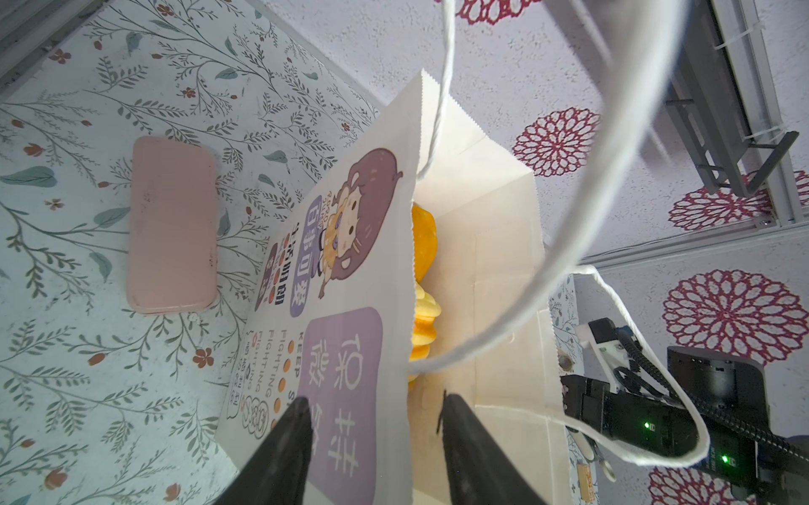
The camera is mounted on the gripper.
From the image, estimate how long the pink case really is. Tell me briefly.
It comes to about 163 mm.
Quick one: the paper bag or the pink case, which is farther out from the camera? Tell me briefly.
The pink case is further away.
